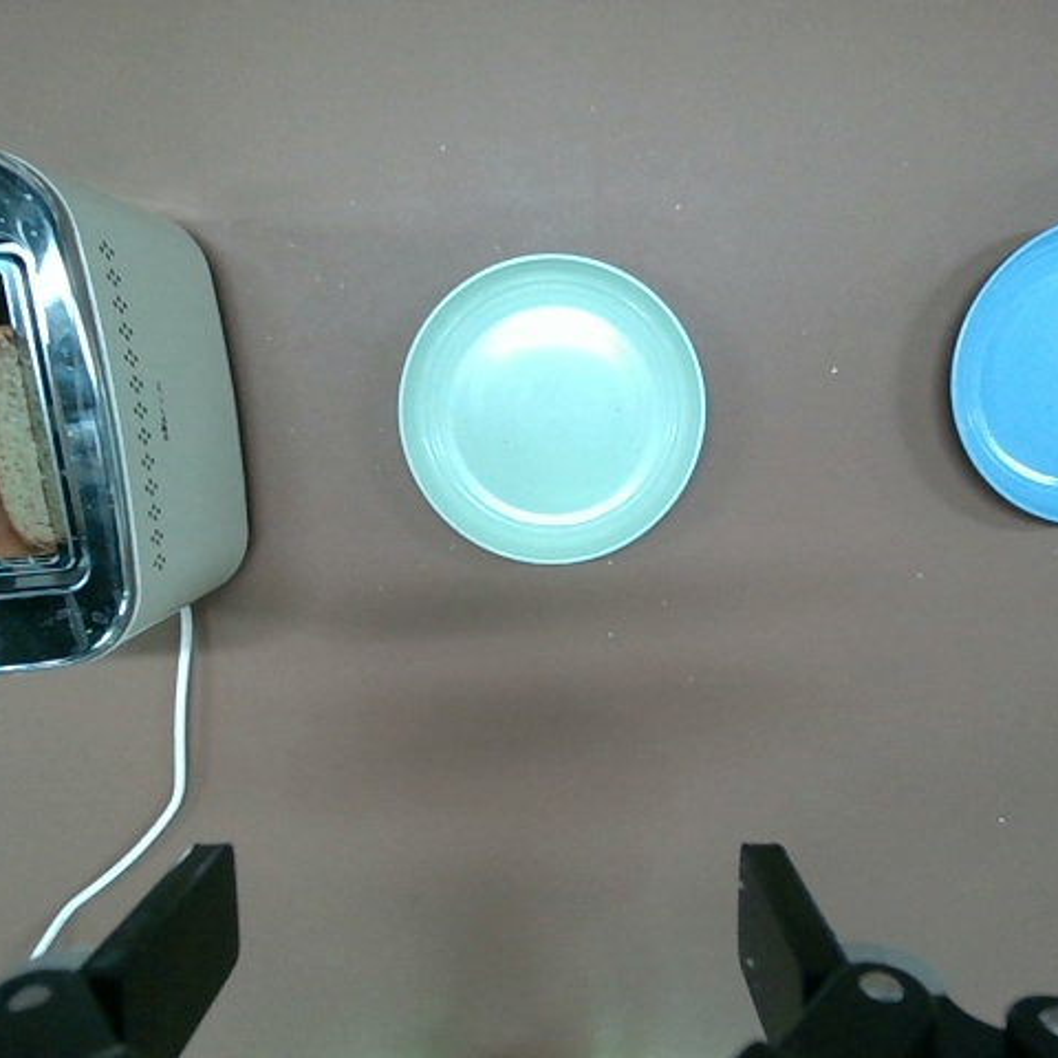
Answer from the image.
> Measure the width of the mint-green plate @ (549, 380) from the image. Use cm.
Looks like 19.8 centimetres.
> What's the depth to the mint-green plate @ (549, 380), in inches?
Roughly 22.4 inches.
